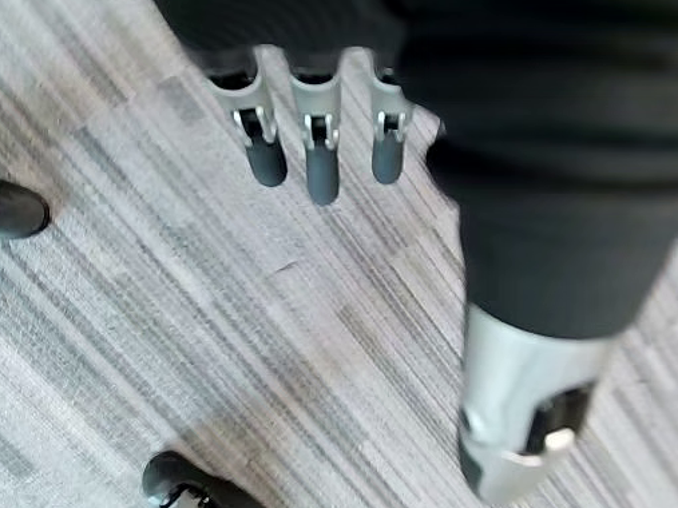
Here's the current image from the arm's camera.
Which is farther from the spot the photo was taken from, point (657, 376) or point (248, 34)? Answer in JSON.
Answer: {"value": "point (657, 376)"}
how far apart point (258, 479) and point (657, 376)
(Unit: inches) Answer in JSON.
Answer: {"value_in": 29.3}
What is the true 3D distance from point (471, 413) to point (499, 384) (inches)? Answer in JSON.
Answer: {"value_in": 0.5}
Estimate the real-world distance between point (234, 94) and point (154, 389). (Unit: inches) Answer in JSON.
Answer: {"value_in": 19.8}
